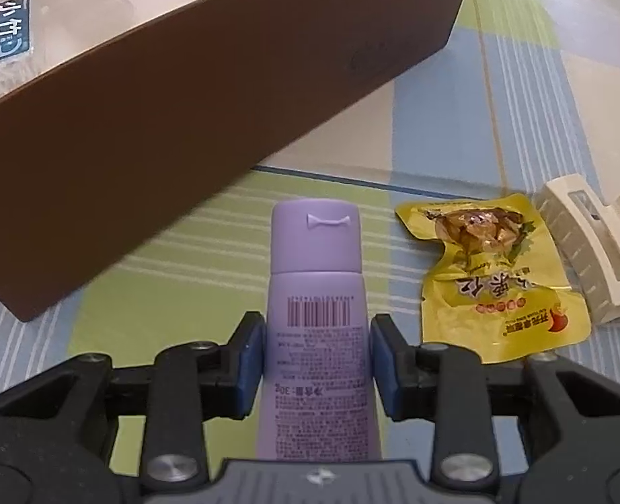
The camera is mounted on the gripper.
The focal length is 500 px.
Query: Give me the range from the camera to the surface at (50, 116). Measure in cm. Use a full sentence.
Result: From where the picture was taken, the surface at (50, 116) is about 14.5 cm away.
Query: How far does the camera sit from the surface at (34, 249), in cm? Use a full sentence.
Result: Along the camera's viewing axis, the surface at (34, 249) is 18.3 cm out.
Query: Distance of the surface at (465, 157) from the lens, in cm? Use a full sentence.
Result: In this image, the depth of the surface at (465, 157) is roughly 29.5 cm.
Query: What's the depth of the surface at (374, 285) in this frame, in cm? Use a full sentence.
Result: The distance between the lens and the surface at (374, 285) is 24.6 cm.
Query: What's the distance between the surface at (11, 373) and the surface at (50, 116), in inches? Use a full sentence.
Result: A straight line from the surface at (11, 373) to the surface at (50, 116) would be 5.0 in long.
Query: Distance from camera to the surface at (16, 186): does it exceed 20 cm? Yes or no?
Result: no
